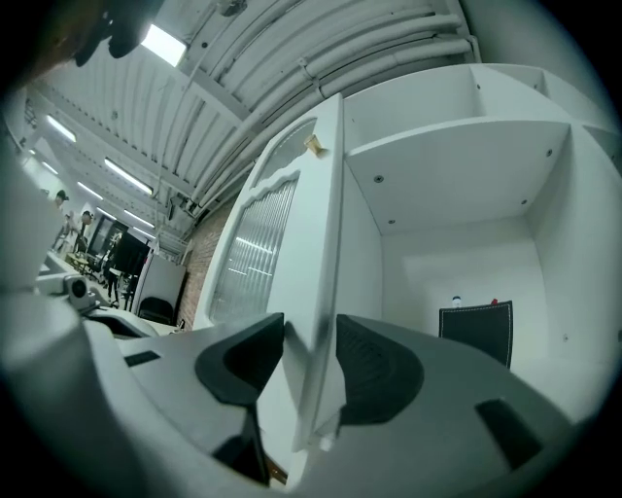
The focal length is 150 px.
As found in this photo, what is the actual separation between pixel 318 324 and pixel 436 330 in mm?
277

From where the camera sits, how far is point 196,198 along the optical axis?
1.866 m

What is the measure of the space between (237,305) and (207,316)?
0.077 m

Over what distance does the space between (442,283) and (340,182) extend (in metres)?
0.284

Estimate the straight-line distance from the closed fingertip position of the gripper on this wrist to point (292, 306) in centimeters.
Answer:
1.0

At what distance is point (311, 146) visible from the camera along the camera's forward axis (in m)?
0.155

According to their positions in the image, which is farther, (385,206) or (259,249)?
(385,206)

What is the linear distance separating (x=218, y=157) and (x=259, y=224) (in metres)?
1.499

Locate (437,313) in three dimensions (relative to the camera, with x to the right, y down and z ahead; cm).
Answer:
(24.5, 13.1, 21.5)

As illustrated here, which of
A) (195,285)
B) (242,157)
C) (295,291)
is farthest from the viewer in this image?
(195,285)

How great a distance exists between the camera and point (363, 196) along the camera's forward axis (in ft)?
0.792

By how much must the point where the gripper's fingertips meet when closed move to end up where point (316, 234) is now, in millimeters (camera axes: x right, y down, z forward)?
(12, -62, 17)

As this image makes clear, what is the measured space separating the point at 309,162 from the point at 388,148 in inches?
4.18

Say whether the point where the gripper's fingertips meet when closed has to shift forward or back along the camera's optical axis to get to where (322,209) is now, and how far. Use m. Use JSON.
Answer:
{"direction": "forward", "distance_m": 0.022}

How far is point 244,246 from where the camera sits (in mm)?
236

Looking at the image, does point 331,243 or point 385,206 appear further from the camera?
point 385,206

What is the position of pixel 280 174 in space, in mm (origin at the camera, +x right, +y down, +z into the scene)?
(-52, -122, 235)

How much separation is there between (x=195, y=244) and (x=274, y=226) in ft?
8.898

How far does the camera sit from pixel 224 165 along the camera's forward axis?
1.421 metres

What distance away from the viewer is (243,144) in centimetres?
115.2

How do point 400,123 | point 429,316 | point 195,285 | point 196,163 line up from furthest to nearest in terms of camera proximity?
point 196,163 > point 195,285 > point 400,123 > point 429,316

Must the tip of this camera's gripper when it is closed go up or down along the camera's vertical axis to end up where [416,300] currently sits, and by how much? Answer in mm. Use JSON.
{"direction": "down", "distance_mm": 58}

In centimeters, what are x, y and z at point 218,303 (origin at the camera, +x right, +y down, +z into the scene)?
(-13.9, 8.8, 19.1)

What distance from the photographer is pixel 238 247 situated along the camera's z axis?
0.249m

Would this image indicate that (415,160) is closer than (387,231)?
Yes

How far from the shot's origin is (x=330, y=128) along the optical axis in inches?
7.45

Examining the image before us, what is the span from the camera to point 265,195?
0.266 m
